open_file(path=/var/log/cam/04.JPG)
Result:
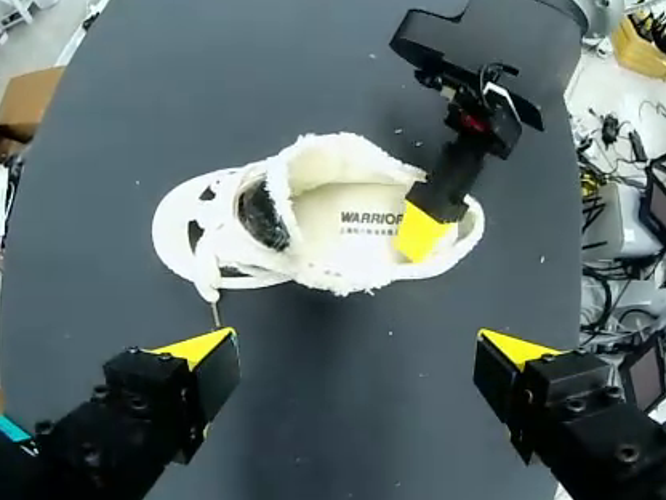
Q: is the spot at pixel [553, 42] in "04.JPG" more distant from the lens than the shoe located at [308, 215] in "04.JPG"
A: No.
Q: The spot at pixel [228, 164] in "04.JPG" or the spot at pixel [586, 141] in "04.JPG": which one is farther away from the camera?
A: The spot at pixel [586, 141] in "04.JPG".
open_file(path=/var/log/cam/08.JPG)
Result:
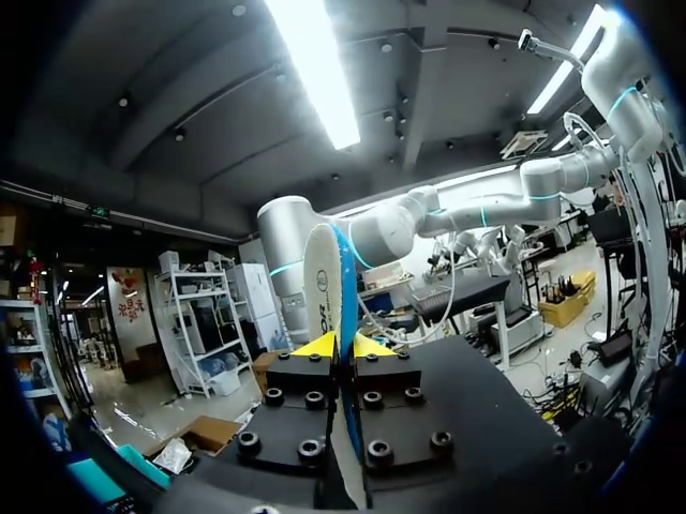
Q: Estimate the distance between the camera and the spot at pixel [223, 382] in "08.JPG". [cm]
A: 231.7 centimetres.
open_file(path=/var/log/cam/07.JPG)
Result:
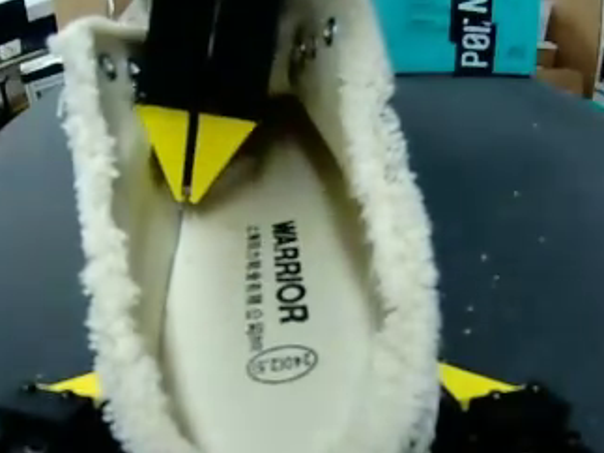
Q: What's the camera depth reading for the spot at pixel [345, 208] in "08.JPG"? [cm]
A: 493.5 centimetres.
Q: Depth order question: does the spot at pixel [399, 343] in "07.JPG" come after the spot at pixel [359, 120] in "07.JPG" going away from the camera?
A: No.
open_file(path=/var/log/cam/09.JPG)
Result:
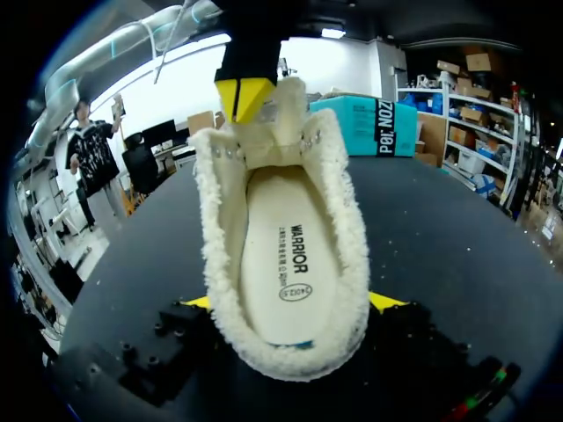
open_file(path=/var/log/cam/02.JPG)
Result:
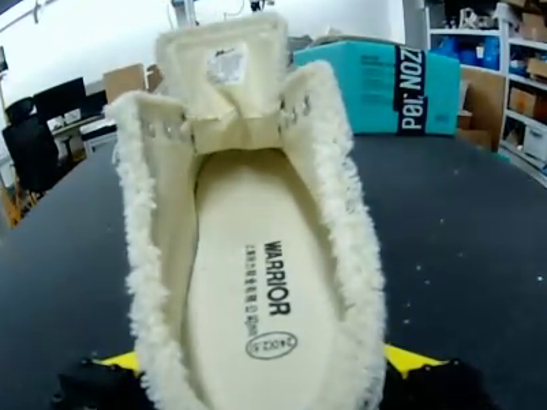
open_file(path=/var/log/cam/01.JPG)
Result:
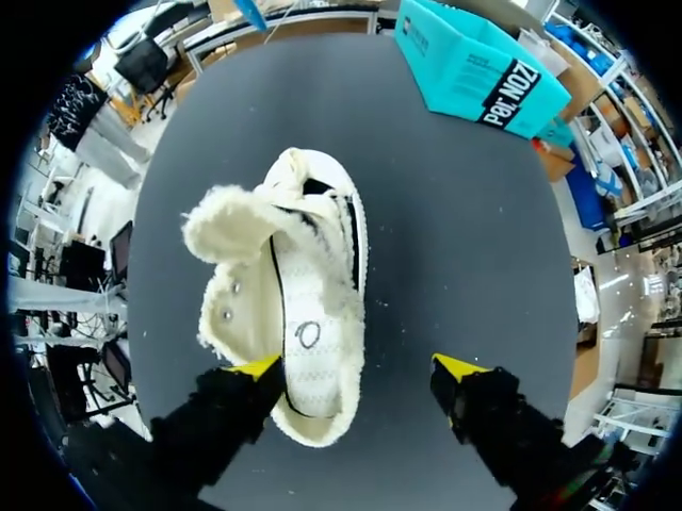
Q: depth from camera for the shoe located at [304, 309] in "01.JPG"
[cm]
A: 18.3 centimetres.
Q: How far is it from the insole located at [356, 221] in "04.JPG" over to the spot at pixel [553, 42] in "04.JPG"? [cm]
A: 18.8 centimetres.
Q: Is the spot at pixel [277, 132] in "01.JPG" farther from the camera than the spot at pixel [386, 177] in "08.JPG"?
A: No.
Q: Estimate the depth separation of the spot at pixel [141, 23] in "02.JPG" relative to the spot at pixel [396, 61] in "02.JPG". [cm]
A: 217.4 centimetres.
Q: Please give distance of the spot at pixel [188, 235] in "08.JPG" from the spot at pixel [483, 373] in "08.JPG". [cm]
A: 443.8 centimetres.
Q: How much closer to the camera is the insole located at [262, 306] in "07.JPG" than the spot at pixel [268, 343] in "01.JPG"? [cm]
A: 6.2 centimetres.
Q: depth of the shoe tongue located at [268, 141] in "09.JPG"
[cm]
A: 15.0 centimetres.
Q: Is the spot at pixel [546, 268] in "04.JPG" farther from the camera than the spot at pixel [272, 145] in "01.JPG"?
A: Yes.
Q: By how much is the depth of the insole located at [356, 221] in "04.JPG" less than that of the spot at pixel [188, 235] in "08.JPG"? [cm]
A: 316.1 centimetres.
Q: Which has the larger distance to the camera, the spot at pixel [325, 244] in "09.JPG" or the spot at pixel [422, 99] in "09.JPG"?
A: The spot at pixel [422, 99] in "09.JPG".
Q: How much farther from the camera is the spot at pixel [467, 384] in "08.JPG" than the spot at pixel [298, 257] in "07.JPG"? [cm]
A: 30.8 centimetres.
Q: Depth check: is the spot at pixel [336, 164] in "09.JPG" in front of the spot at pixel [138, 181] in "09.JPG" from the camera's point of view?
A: Yes.
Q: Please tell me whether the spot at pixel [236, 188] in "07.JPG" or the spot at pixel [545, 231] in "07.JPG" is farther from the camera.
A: The spot at pixel [545, 231] in "07.JPG".
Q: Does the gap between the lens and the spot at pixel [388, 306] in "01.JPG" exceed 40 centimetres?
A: No.
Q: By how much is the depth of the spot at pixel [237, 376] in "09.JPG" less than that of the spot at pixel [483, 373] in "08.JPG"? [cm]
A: 36.8 centimetres.
